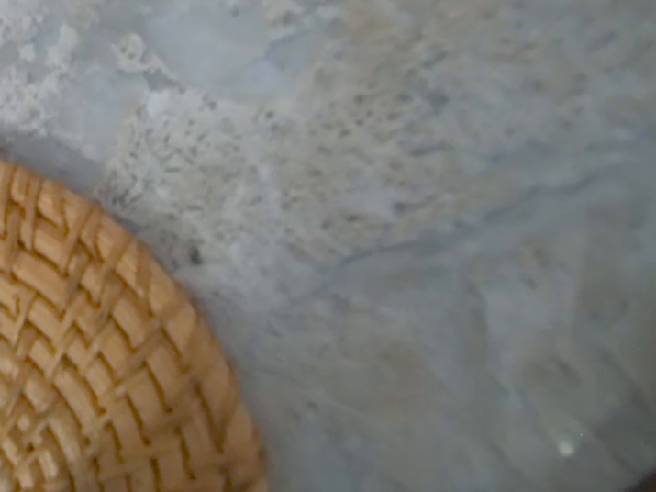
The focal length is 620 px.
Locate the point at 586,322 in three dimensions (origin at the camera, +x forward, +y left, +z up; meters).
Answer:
(0.089, -0.027, -0.008)

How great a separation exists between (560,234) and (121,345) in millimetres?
54

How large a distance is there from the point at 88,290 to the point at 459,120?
5.1 centimetres

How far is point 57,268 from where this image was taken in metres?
0.083

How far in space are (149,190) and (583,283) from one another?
0.170 feet

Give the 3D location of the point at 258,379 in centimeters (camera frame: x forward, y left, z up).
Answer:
(9.1, 1.0, -1.8)

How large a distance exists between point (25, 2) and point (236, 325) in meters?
0.054

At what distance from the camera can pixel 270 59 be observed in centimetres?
8.2

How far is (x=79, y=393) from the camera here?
0.086 meters

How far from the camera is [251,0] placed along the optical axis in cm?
8.1

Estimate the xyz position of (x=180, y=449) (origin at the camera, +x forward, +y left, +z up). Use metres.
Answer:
(0.087, 0.020, -0.027)

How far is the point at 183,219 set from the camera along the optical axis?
87mm

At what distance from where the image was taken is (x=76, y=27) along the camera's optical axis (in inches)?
3.20

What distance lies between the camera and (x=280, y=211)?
0.284 feet

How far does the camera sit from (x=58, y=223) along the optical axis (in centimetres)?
8.2

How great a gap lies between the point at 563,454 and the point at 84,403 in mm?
59

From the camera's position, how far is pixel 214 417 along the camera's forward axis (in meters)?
0.087

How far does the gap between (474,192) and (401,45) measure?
18 mm
